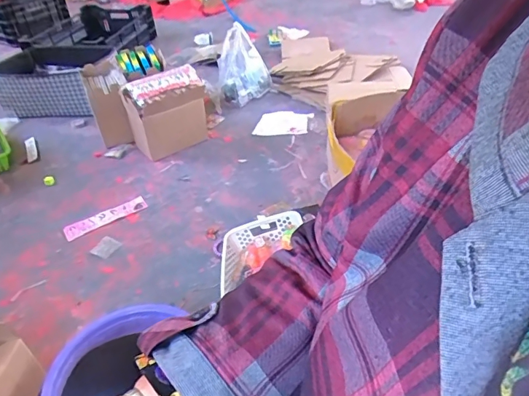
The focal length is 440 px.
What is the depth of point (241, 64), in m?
1.676
